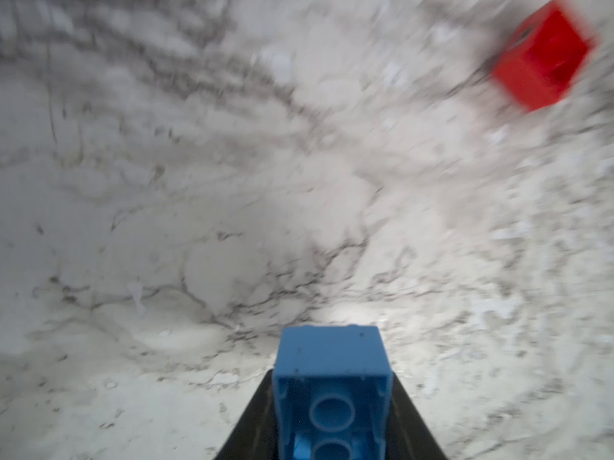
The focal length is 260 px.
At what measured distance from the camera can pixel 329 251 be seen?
5.49 inches

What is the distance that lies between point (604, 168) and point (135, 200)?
0.910 feet

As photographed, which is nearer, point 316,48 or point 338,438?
point 338,438

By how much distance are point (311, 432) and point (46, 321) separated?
0.436 ft

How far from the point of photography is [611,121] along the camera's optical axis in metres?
0.153

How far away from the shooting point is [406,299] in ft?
0.486

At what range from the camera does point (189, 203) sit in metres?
0.129

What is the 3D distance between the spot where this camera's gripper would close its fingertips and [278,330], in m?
0.052

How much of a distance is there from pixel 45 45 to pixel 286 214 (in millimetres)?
117

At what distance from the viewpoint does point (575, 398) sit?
174mm

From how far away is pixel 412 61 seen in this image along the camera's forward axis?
134 mm

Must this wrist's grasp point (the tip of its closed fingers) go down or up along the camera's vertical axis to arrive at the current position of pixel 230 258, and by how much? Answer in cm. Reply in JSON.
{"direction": "up", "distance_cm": 3.8}

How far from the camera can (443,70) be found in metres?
0.136

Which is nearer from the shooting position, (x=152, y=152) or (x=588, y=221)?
(x=152, y=152)

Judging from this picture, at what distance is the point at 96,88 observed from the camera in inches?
4.69

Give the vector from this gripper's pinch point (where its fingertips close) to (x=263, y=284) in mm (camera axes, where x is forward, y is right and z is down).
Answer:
(43, -30, -25)

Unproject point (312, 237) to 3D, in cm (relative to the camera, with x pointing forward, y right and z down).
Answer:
(13.8, 0.4, 0.4)

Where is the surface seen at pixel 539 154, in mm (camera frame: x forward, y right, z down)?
(149, 144, -44)

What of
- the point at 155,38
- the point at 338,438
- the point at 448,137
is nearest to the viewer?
the point at 338,438

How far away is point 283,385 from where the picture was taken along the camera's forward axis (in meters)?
0.070

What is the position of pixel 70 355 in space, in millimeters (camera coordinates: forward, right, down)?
(130, -111, 55)

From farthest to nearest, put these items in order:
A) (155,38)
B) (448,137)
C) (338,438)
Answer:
(448,137)
(155,38)
(338,438)

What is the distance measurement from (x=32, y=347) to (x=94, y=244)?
0.173ft

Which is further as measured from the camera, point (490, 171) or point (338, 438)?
point (490, 171)

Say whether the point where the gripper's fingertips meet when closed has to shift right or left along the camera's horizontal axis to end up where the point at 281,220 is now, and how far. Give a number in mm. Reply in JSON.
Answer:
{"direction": "left", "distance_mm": 20}

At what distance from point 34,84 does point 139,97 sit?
38 mm
